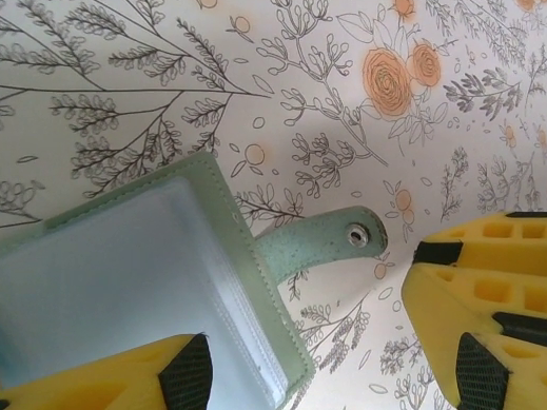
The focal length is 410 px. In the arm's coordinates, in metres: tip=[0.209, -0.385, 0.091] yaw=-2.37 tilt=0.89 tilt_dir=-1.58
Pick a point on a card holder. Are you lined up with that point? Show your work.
Card holder: at (157, 259)
Going straight down, the gripper lands at: (210, 321)
Offset right in the picture ≈ -0.019 m
Offset up in the picture ≈ 0.022 m
Picture right, in the arm's axes = (cos(yaw), sin(yaw)) = (cos(-2.37), sin(-2.37)) = (-0.717, -0.697)
Picture up, in the arm's axes = (-sin(yaw), cos(yaw)) = (0.697, -0.717)
Move = offset right × picture right + offset up × picture up = -0.019 × (-0.717, -0.697) + 0.022 × (0.697, -0.717) = (0.029, -0.003) m
New position = tip + move = (0.209, -0.385) + (0.029, -0.003) = (0.238, -0.388) m
Length of the move = √(0.029² + (-0.003)²) = 0.029 m
Lined up (within 0.02 m)? 0.029 ≥ 0.02, so no
